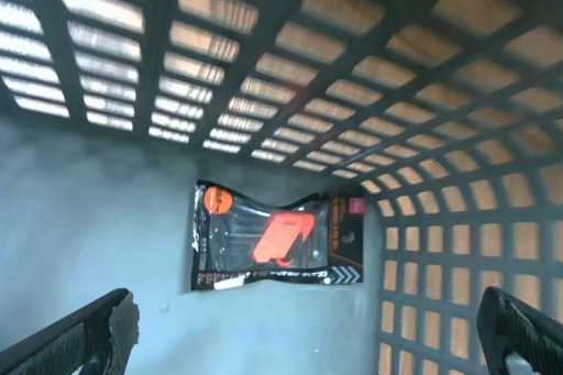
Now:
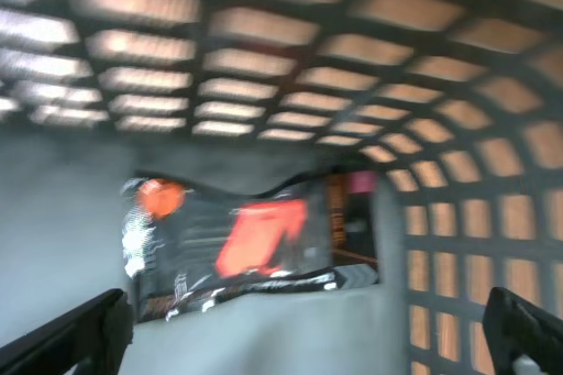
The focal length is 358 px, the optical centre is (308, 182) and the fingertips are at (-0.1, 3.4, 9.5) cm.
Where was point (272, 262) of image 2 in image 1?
[288, 257]
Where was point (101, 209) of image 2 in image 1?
[174, 204]
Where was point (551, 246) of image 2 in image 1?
[481, 261]
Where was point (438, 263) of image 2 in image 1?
[405, 270]
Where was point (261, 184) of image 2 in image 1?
[283, 199]
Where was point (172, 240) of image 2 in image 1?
[221, 232]
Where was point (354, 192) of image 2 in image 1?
[350, 213]
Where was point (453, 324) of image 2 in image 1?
[413, 314]
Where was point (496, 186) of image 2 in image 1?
[449, 218]
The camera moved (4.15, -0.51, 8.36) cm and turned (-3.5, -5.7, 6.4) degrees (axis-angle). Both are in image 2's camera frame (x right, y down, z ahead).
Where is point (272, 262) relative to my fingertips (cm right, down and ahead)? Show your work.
In image 1: (288, 257)
Lens distortion: small
With the camera's turn undone = (288, 257) rotated by (3.5, 5.7, -6.4) degrees = (331, 234)
Disparity in x = 331 - 272 = 59 px
Pixels from centre = 331 - 308 = 23 px
Depth = (focal length × move right - pixels from centre × move ahead) / disparity = (358 × 4.15 - 23 × 8.36) / 59 = (1485.7 - 192.28) / 59 = 1293.42 / 59 = 21.9 cm
Right of the camera = (x - centre x) × depth / focal length = (272 - 308) × 21.9 / 358 = -2.2 cm
Down from the camera = (y - centre y) × depth / focal length = (262 - 182) × 21.9 / 358 = 4.9 cm
Offset = (right, down, depth) - fingertips = (-2.2, 4.9, 21.9) - (-0.1, 3.4, 9.5) = (-2.1, 1.5, 12.4) cm
Between the fingers? no
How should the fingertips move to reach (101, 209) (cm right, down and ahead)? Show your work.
In image 1: (174, 204)
Lens distortion: small
With the camera's turn undone = (174, 204) rotated by (3.5, 5.7, -6.4) degrees = (215, 194)
Disparity in x = 215 - 101 = 114 px
Pixels from centre = 215 - 308 = -93 px
Depth = (focal length × move right - pixels from centre × move ahead) / disparity = (358 × 4.15 - (-93) × 8.36) / 114 = (1485.7 - (-777.48)) / 114 = 2263.18 / 114 = 19.9 cm
Right of the camera = (x - centre x) × depth / focal length = (101 - 308) × 19.9 / 358 = -11.5 cm
Down from the camera = (y - centre y) × depth / focal length = (209 - 182) × 19.9 / 358 = 1.5 cm
Offset = (right, down, depth) - fingertips = (-11.5, 1.5, 19.9) - (-0.1, 3.4, 9.5) = (-11.4, -1.9, 10.4) cm
Between the fingers? no
